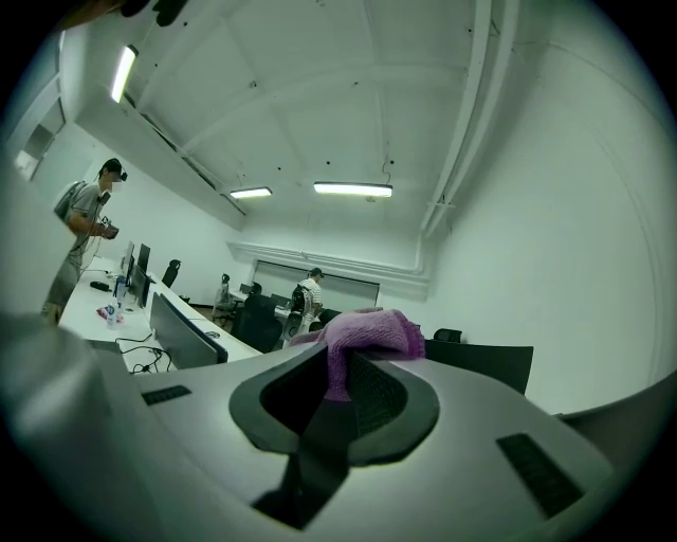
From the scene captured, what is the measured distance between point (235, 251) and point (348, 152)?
4.597m

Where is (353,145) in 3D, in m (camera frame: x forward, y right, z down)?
(2.114, 0.245, -1.832)

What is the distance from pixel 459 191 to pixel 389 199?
1319mm

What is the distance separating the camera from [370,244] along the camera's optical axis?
11.608ft

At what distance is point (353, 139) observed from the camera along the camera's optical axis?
200.2 centimetres

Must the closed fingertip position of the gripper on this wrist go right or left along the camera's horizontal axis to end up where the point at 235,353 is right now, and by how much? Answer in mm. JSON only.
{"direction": "left", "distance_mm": 701}

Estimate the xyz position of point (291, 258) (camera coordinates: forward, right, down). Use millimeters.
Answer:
(3928, -1167, -158)

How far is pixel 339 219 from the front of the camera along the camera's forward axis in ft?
12.791

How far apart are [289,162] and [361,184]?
5.391ft

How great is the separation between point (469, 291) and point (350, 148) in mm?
2604

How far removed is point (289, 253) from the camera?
369.7 centimetres

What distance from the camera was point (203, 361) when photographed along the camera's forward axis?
42.3 centimetres

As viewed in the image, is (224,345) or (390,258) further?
(390,258)

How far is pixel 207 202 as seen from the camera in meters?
3.589

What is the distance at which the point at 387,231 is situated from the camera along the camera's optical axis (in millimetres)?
3502

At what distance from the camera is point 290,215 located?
14.327 feet

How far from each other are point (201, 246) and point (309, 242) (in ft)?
10.006

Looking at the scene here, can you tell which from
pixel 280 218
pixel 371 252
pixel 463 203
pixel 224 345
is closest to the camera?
pixel 224 345

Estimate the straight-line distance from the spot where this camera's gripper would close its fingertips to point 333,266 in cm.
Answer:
351.3

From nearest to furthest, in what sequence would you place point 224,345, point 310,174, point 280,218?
point 224,345 < point 310,174 < point 280,218

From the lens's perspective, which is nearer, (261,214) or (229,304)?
(229,304)

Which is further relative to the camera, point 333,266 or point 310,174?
point 333,266

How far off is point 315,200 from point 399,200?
192.0cm

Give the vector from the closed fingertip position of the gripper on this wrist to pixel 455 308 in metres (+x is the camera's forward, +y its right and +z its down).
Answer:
(1.737, 1.599, 0.537)

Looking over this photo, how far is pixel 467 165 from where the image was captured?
123.8cm

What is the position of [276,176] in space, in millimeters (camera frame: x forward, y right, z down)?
(3177, -1364, -1982)

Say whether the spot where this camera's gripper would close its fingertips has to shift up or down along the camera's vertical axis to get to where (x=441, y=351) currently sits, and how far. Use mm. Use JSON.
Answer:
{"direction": "down", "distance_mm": 190}
